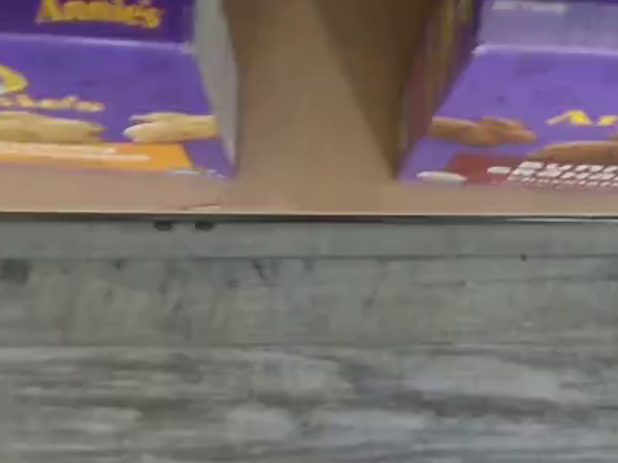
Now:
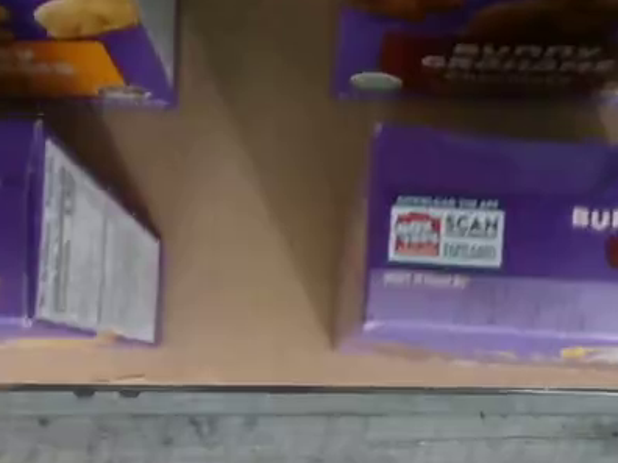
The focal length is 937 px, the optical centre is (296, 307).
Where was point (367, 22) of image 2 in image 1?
out of view
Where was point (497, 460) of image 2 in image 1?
[536, 299]
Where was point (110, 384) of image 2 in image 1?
[189, 213]
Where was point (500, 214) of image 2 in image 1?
out of view
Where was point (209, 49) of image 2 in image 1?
out of view
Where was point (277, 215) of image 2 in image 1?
[342, 56]
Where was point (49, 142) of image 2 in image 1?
out of view
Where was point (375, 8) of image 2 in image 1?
out of view
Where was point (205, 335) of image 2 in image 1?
[277, 168]
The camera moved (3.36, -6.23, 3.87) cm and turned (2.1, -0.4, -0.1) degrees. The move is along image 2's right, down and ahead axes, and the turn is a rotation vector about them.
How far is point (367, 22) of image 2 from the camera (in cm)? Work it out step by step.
Same point in image 1: out of view, so can't triangulate
Estimated depth ≈ 32.5 cm
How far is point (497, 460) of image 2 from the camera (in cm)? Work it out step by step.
Same point in image 1: (536, 299)
Lens distortion: small
Without the rotation = (536, 299) rotated by (-2.1, 0.4, 0.1) degrees = (543, 334)
Shift in y = 334 - 460 = -126 px
Pixels from centre = 334 - 307 = 27 px
Depth = (focal length · move down - pixels from centre · move ahead) / shift = (937 · (-6.23) - 27 · 3.87) / (-126) = (-5837.51 - 104.49) / (-126) = -5942 / (-126) = 47.2 cm
